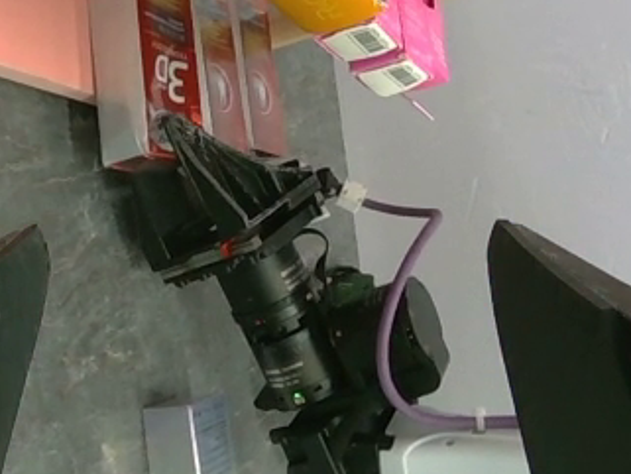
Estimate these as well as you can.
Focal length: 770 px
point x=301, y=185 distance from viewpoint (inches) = 20
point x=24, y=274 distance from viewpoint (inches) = 5
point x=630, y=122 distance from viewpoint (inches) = 33
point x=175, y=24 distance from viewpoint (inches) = 19
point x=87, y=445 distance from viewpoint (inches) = 18
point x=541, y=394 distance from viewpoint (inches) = 5
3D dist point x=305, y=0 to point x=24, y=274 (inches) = 8
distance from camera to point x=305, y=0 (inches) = 12
